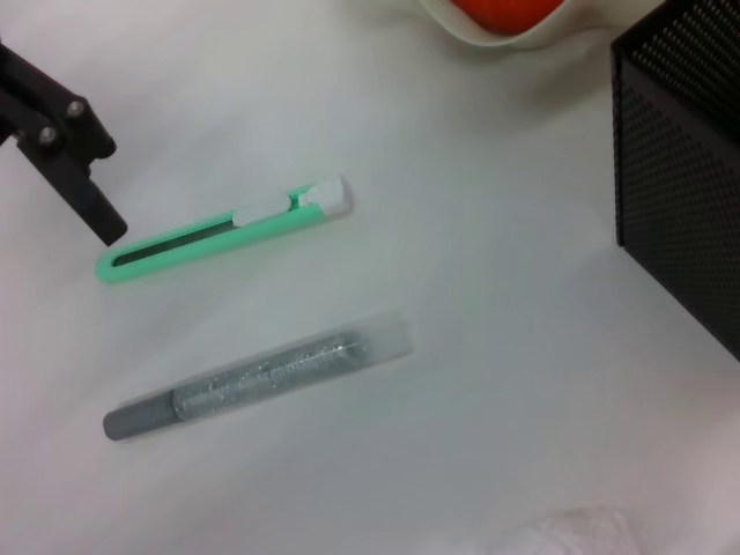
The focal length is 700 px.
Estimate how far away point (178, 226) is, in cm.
33.7
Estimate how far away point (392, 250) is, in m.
0.296
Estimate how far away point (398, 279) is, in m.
0.289
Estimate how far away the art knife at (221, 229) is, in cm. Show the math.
True size ≈ 1.6 cm
Edges: (218, 217), (228, 249)
Size in the image = √((228 - 218)² + (249 - 217)²) = 34 px
Depth = focal length × true size / size in the image = 700 × 1.6 / 34 = 32.9 cm
